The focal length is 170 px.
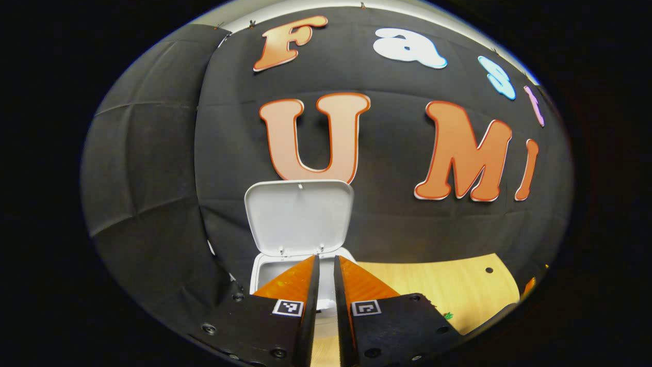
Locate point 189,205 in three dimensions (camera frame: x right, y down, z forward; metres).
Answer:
(-0.560, 0.099, 0.502)

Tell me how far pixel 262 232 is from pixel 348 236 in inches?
13.09

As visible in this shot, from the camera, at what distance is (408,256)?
56.9cm

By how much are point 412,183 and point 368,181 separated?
136 millimetres

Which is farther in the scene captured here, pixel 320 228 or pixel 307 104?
pixel 307 104

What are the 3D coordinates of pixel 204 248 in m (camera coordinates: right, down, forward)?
(-0.556, 0.334, 0.545)

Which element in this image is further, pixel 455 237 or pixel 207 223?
pixel 207 223

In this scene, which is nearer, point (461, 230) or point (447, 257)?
point (461, 230)

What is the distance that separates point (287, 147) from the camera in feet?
1.725

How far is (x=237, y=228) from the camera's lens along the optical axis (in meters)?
0.619

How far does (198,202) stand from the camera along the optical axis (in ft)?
1.815

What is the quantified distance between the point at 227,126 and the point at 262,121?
0.148 m

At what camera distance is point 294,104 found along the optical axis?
18.39 inches

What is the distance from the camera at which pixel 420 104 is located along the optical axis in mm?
361

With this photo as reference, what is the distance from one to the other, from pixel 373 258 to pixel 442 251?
0.319m

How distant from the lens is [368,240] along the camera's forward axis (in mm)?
558

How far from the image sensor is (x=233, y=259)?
2.105 ft
